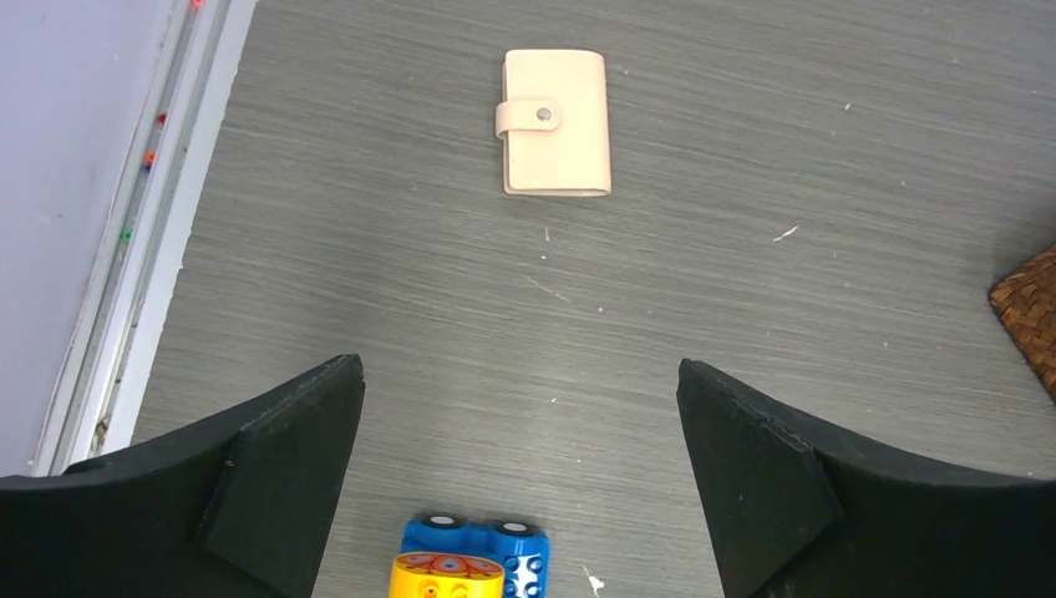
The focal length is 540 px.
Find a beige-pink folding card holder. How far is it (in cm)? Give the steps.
Pixel: (552, 112)
Edge pixels: (553, 50), (553, 194)
Size in pixels = 194 − 50 = 144 px
True size ≈ 10.8 cm
Distance = focal length × true size / size in pixels = 540 × 10.8 / 144 = 40.5 cm
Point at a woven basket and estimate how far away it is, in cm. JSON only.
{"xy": [1024, 293], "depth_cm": 40.1}
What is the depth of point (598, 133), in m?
0.383
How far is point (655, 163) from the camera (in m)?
0.410
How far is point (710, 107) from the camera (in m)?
0.421
